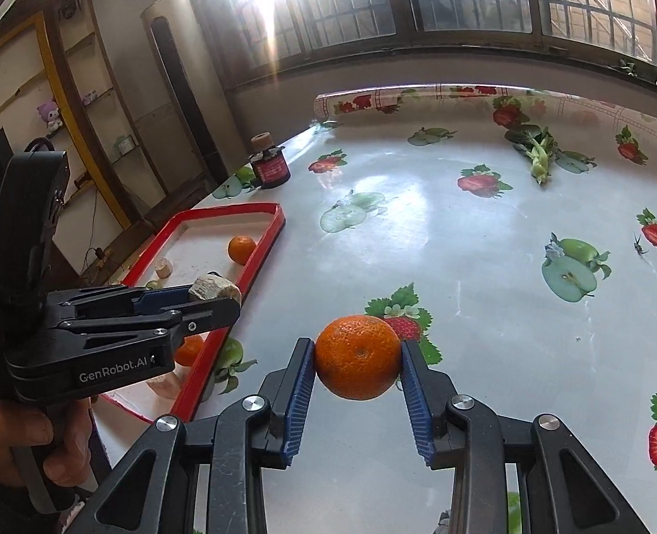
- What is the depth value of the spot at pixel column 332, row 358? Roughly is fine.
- 11 cm
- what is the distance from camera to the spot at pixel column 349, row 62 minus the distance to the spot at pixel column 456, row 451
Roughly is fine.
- 121 cm
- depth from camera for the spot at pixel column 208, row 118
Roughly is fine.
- 170 cm
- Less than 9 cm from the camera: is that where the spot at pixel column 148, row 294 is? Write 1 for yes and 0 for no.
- 0
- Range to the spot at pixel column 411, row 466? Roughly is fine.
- 15 cm
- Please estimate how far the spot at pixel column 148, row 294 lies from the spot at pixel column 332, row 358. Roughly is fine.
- 14 cm
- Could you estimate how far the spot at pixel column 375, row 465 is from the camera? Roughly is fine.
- 16 cm
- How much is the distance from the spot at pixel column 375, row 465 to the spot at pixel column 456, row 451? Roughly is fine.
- 13 cm
